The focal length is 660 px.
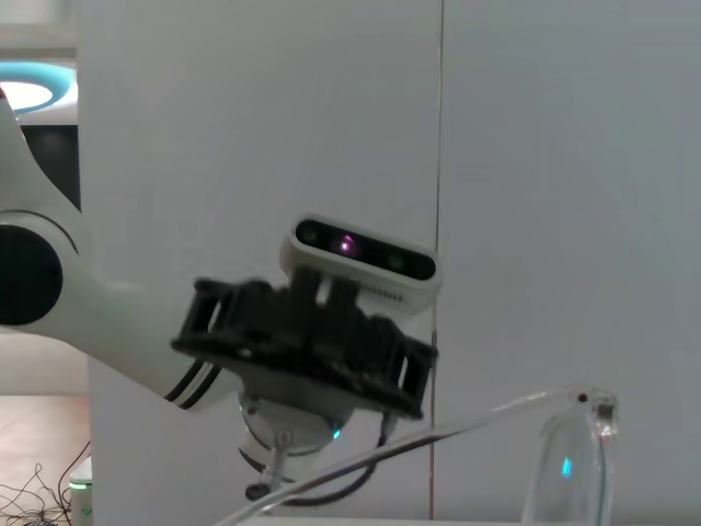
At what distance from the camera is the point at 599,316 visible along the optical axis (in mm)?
756

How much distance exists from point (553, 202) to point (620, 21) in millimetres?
201

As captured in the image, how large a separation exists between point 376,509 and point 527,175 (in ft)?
1.405

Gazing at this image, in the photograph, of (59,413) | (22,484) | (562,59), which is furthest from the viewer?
(59,413)

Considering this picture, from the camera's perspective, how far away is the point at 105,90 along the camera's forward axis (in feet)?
2.437

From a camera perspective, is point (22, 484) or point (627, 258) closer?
point (627, 258)

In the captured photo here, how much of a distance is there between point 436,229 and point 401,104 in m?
0.144

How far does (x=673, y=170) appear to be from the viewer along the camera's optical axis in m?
0.731

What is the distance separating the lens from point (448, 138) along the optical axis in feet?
2.416

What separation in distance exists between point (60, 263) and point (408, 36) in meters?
0.480

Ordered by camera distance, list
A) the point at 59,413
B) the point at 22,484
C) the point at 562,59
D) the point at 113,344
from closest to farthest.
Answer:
1. the point at 113,344
2. the point at 562,59
3. the point at 22,484
4. the point at 59,413

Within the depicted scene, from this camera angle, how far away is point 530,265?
2.466 feet

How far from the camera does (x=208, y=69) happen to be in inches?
28.98

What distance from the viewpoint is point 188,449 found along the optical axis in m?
0.789

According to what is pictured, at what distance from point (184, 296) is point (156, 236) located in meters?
0.076

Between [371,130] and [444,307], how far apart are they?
0.710 ft

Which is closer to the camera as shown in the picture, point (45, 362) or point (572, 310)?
point (572, 310)

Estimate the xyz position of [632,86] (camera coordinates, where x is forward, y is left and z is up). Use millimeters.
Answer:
(720, -295, 192)

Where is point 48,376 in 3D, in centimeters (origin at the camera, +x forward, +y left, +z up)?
(423.3, 195.5, -70.7)

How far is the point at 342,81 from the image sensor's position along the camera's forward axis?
733 millimetres

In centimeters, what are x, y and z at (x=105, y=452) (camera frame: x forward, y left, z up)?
(79.2, 29.8, -22.2)

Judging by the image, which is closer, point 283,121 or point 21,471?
point 283,121

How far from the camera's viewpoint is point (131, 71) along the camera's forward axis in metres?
0.739
